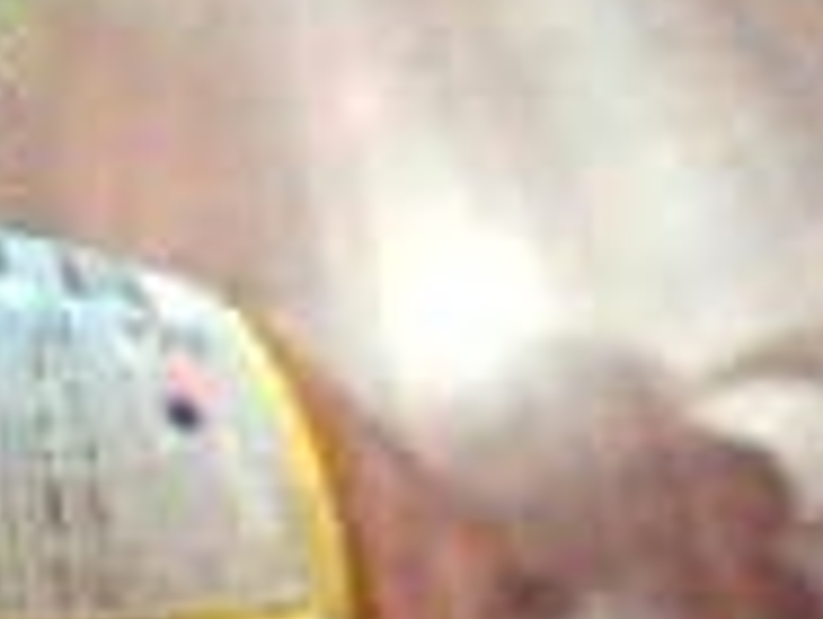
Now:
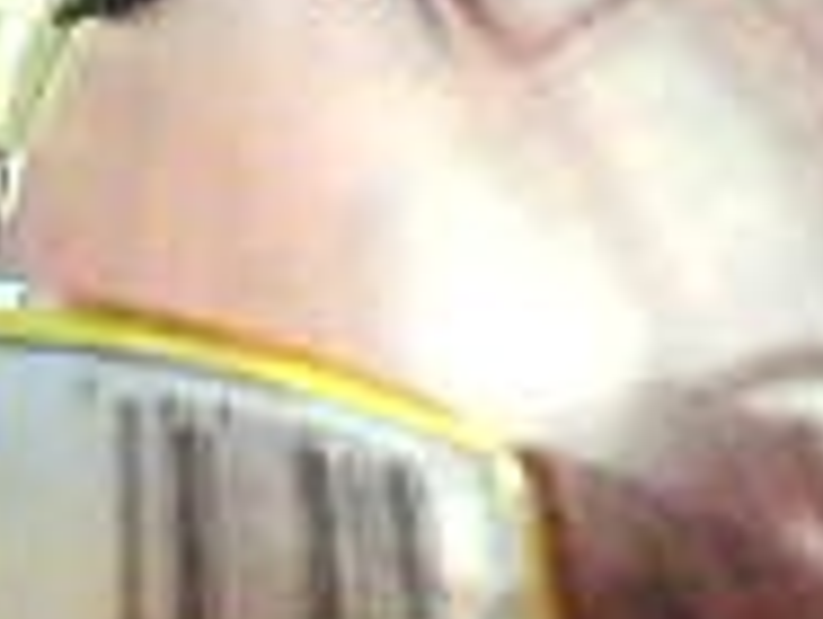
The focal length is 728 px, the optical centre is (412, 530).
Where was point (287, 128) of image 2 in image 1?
out of view
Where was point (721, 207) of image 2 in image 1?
out of view
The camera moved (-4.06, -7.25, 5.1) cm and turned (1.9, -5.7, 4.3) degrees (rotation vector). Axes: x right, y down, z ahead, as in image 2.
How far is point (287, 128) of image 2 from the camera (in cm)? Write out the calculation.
Same point in image 1: out of view, so can't triangulate
Estimated depth: about 15.0 cm
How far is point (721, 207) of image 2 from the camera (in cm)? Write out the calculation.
Same point in image 1: out of view, so can't triangulate
Estimated depth: about 7.9 cm
